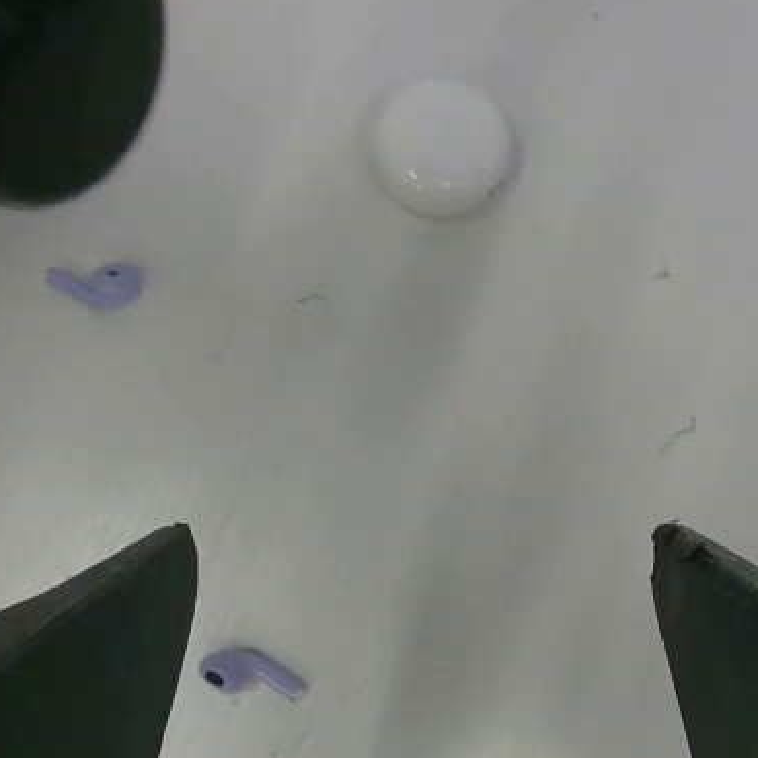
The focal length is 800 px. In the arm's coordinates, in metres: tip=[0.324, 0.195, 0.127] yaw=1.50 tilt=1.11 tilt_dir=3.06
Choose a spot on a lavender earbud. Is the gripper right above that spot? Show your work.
Lavender earbud: pixel (111, 288)
Spot straight below the gripper: (414, 578)
Offset right in the picture ≈ -0.102 m
Offset up in the picture ≈ 0.093 m
Picture right, in the arm's axes = (cos(yaw), sin(yaw)) = (cos(1.50), sin(1.50)) = (0.071, 0.997)
Picture up, in the arm's axes = (-sin(yaw), cos(yaw)) = (-0.997, 0.071)
Move = offset right × picture right + offset up × picture up = -0.102 × (0.071, 0.997) + 0.093 × (-0.997, 0.071) = (-0.100, -0.095) m
Target = tip + move = (0.324, 0.195) + (-0.100, -0.095) = (0.224, 0.100) m
Distance to move = √((-0.100)² + (-0.095)²) = 0.138 m
Lined up (within 0.02 m)? 0.138 ≥ 0.02, so no
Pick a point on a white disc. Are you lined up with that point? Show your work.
White disc: pixel (440, 144)
Spot straight below the gripper: (414, 578)
Offset right in the picture ≈ 0.008 m
Offset up in the picture ≈ 0.144 m
Picture right, in the arm's axes = (cos(yaw), sin(yaw)) = (cos(1.50), sin(1.50)) = (0.071, 0.997)
Picture up, in the arm's axes = (-sin(yaw), cos(yaw)) = (-0.997, 0.071)
Move = offset right × picture right + offset up × picture up = 0.008 × (0.071, 0.997) + 0.144 × (-0.997, 0.071) = (-0.143, 0.018) m
Target = tip + move = (0.324, 0.195) + (-0.143, 0.018) = (0.181, 0.213) m
Distance to move = √((-0.143)² + 0.018²) = 0.144 m
Lined up (within 0.02 m)? 0.144 ≥ 0.02, so no
